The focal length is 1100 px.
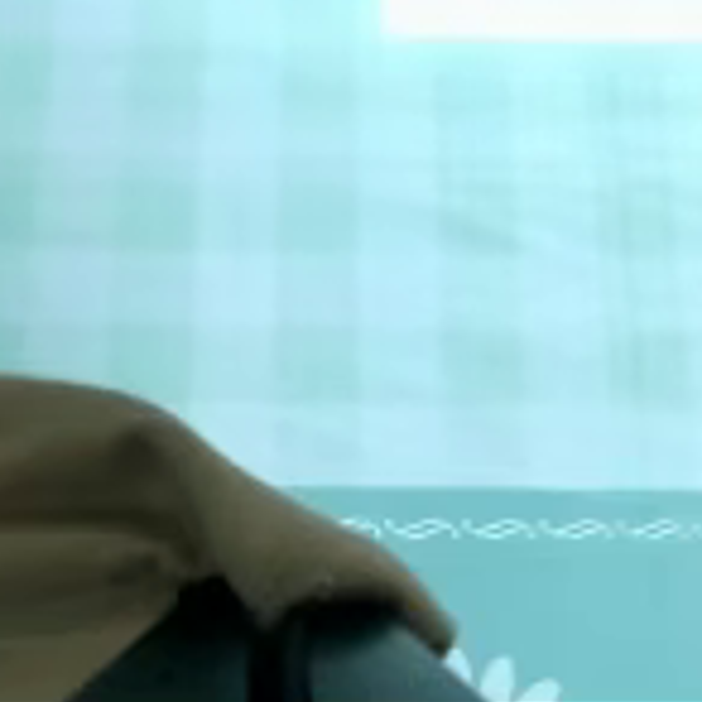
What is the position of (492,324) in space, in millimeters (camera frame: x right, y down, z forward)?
(72, -13, 567)

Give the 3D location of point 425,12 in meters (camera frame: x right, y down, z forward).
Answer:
(0.041, -0.191, 0.627)

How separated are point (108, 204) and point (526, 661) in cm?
30.7

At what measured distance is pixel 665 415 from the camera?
22.08 inches

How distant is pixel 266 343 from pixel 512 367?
124 mm

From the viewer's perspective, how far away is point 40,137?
575 mm

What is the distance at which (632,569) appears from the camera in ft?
1.758

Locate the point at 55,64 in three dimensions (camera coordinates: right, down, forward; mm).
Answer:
(-161, -156, 592)

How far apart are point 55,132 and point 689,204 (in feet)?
1.108

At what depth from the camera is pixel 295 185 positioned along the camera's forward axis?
0.583 meters

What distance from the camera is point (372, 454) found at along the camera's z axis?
0.544m

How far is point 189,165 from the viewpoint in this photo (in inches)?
22.78

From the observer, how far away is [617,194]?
23.46 inches

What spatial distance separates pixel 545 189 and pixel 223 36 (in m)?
0.196

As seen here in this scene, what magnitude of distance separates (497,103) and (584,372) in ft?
0.511

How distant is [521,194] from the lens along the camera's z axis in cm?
59.1

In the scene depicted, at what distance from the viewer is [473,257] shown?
577 mm

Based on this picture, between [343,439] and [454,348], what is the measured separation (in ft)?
0.241
